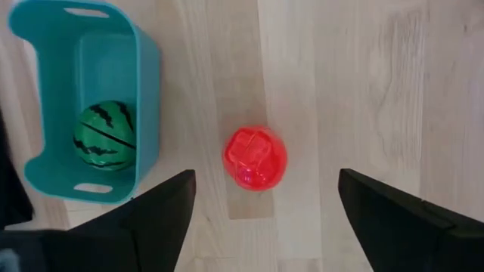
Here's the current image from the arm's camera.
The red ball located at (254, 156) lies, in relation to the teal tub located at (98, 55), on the right side of it in the image.
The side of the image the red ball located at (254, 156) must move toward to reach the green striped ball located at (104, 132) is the left.
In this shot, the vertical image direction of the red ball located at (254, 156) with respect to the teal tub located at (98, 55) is down.
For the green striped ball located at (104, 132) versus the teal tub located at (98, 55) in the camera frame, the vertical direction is down.
